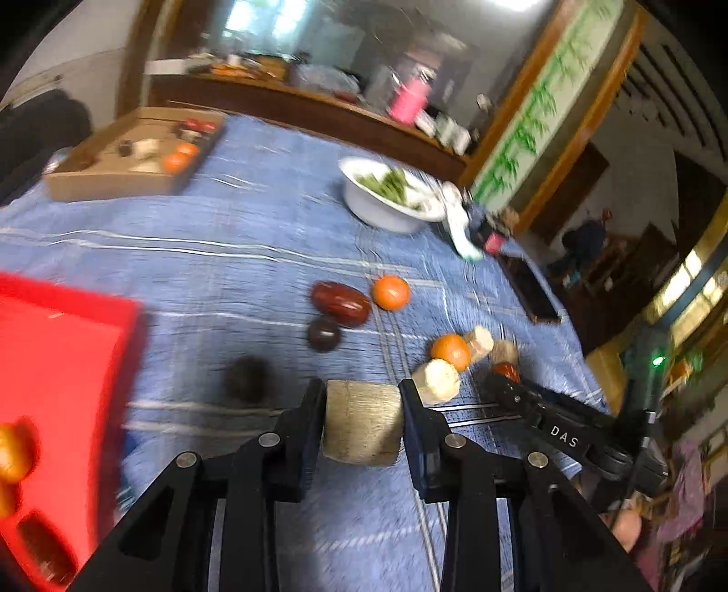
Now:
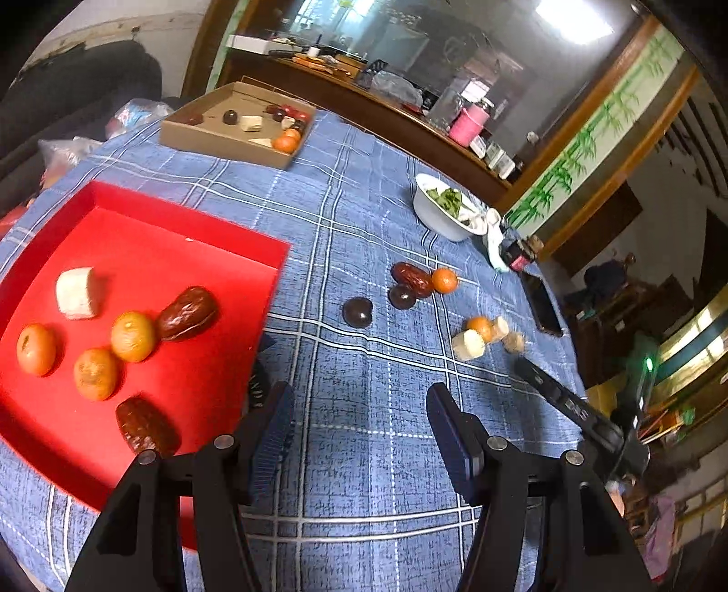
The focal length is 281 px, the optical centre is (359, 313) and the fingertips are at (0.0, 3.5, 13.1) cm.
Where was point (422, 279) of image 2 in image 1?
[350, 302]
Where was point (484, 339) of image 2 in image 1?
[458, 368]
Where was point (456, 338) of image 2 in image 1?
[416, 375]
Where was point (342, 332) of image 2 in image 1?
[231, 412]
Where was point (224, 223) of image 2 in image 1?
[69, 289]
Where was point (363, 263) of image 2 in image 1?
[266, 296]
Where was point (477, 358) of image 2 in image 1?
[452, 399]
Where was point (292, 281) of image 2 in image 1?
[164, 346]
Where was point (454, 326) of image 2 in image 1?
[414, 355]
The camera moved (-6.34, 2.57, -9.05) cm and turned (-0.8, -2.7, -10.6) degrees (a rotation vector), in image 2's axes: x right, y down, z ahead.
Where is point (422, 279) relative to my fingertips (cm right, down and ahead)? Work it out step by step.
Match in image 1: (350, 302)
Lens distortion: small
With the camera's turn undone = (350, 302) rotated by (0.8, 2.7, 10.6) degrees = (366, 298)
Parallax in x = 366 - 422 = -56 px
Pixels from centre = 366 - 359 = 7 px
Depth = (focal length * move right - pixels from centre * move ahead) / parallax = (281 * (-6.34) - 7 * (-9.05)) / (-56) = (-1781.54 - (-63.35)) / (-56) = -1718.19 / (-56) = 30.7 cm
Right of the camera ~ 7.1 cm
Down from the camera ~ -3.8 cm
From the fingertips = (right, down, depth) - fingertips = (7.1, -3.8, 30.7) - (0.0, 3.5, 13.1) = (7.1, -7.3, 17.6) cm
Between the fingers? no
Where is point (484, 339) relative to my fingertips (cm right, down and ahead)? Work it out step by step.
Match in image 1: (458, 368)
Lens distortion: small
With the camera's turn undone = (458, 368) rotated by (0.8, 2.7, 10.6) degrees = (461, 384)
Parallax in y = 384 - 339 = 45 px
Pixels from centre = 384 - 313 = 71 px
Depth = (focal length * move down - pixels from centre * move ahead) / parallax = (281 * 2.57 - 71 * (-9.05)) / 45 = (722.17 - (-642.55)) / 45 = 1364.72 / 45 = 30.3 cm
Right of the camera ~ 14.6 cm
Down from the camera ~ 2.9 cm
From the fingertips = (right, down, depth) - fingertips = (14.6, 2.9, 30.3) - (0.0, 3.5, 13.1) = (14.6, -0.6, 17.2) cm
Between the fingers? no
